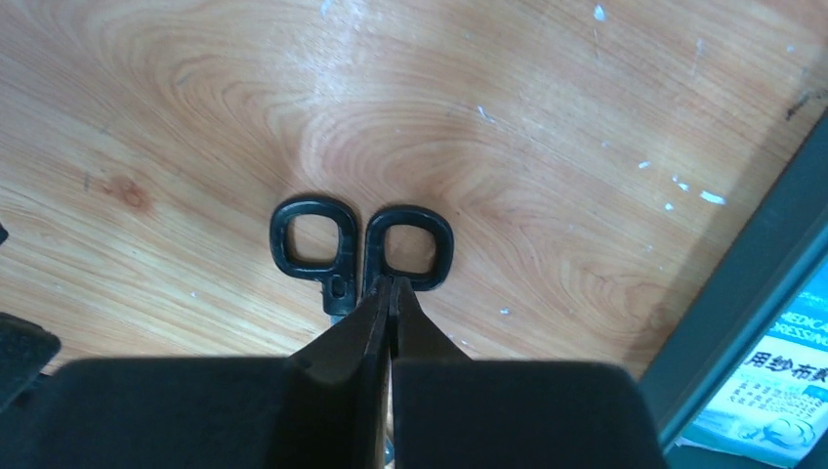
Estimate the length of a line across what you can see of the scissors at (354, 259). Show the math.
Physical size ~ 6.4 cm
Opposite edges: (271, 251), (448, 270)
Apparent size = sqrt((448 - 271)**2 + (270 - 251)**2) = 178 px
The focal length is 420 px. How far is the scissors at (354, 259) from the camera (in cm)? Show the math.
Distance = focal length * physical size / apparent size = 420 * 6.4 / 178 = 15.1 cm
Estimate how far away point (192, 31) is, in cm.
12.2
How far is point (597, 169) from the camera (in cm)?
13.3
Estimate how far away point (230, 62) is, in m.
0.126
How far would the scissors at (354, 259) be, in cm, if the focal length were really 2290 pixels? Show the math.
Distance = focal length * physical size / apparent size = 2290 * 6.4 / 178 = 82.3 cm
